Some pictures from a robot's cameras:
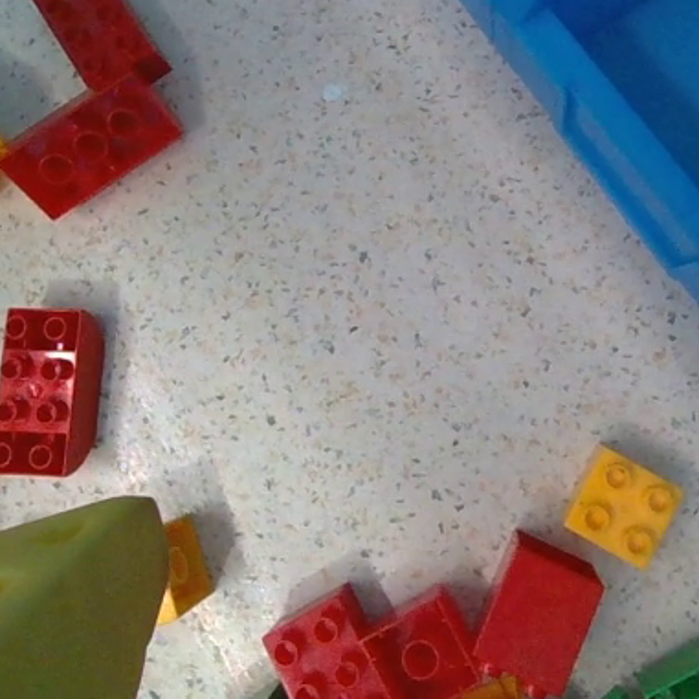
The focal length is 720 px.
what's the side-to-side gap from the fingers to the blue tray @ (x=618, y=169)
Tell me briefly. Something like 6.0 cm to the right.
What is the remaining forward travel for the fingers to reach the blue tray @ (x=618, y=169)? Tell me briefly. Roughly 16.7 cm.
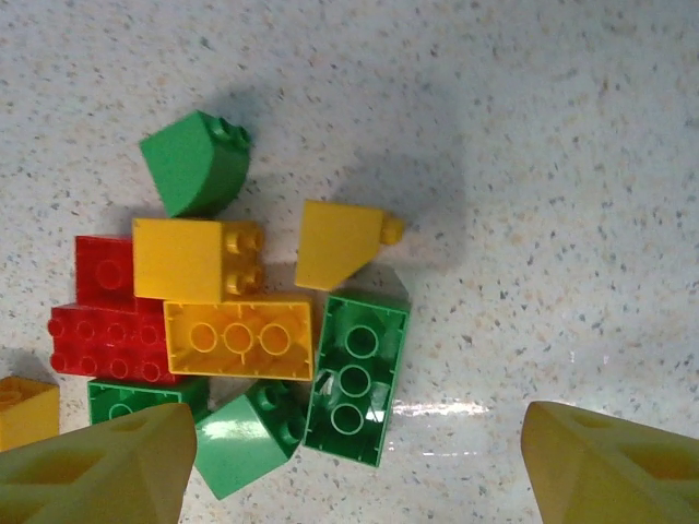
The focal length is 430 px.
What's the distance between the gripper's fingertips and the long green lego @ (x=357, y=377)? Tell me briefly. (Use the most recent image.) Distance is 8.0 cm.
